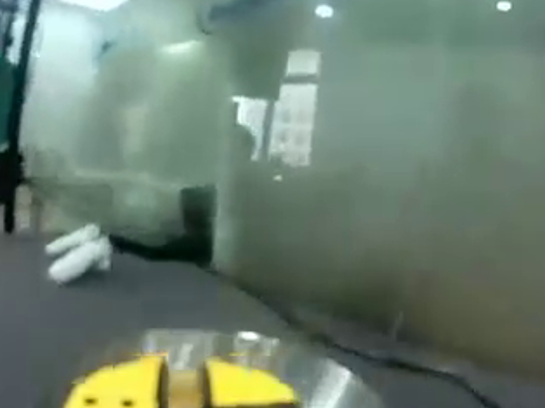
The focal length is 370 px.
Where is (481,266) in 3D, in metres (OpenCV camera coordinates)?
(0.294, 0.085, 0.440)

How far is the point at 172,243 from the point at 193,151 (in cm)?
20.9

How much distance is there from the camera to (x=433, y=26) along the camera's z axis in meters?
0.456

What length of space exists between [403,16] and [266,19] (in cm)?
27.6

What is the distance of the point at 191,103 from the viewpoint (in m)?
0.785

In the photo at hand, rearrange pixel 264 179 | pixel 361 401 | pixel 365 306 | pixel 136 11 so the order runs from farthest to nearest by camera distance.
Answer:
pixel 136 11, pixel 264 179, pixel 365 306, pixel 361 401

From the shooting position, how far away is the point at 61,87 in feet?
4.175

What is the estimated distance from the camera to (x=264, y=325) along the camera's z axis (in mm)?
490

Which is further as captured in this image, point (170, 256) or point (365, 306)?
point (170, 256)

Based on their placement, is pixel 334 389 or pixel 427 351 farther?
pixel 427 351

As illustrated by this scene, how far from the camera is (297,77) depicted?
0.611m

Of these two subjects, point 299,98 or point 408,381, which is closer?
point 408,381

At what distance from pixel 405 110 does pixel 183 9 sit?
0.604 metres

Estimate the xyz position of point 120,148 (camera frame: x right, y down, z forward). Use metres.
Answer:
(-0.436, -0.163, 0.983)

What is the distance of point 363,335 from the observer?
489mm

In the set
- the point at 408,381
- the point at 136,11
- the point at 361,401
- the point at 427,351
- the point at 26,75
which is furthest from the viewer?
the point at 136,11

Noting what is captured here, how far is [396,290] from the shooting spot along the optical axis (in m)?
0.522

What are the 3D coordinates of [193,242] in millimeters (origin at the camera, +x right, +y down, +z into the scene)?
(-175, 86, 801)

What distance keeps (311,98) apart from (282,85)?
0.223ft

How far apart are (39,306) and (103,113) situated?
2.670ft

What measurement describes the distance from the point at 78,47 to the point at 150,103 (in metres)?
0.613

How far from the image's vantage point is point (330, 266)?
59.6 centimetres

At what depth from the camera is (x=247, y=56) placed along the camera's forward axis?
0.676 meters
